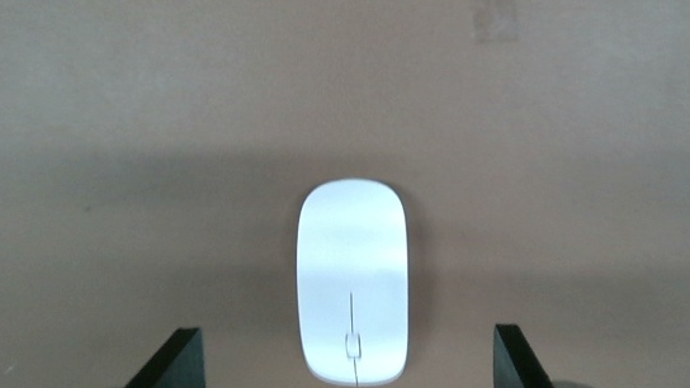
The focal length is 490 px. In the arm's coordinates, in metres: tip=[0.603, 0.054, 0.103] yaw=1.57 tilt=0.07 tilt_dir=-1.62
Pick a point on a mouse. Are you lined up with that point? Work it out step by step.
Mouse: pixel (353, 280)
Where the gripper would land: (377, 247)
Offset right in the image ≈ -0.014 m
Offset up in the image ≈ -0.019 m
Image right, in the arm's axes = (cos(yaw), sin(yaw)) = (cos(1.57), sin(1.57)) = (0.001, 1.000)
Image up, in the arm's axes = (-sin(yaw), cos(yaw)) = (-1.000, 0.001)
Move = offset right · image right + offset up · image up = -0.014 · (0.001, 1.000) + (-0.019) · (-1.000, 0.001) = (0.019, -0.014) m
Target = tip + move = (0.603, 0.054) + (0.019, -0.014) = (0.622, 0.040) m
Length of the move = √(0.019² + (-0.014)²) = 0.024 m
Lined up (within 0.02 m)? 0.024 ≥ 0.02, so no
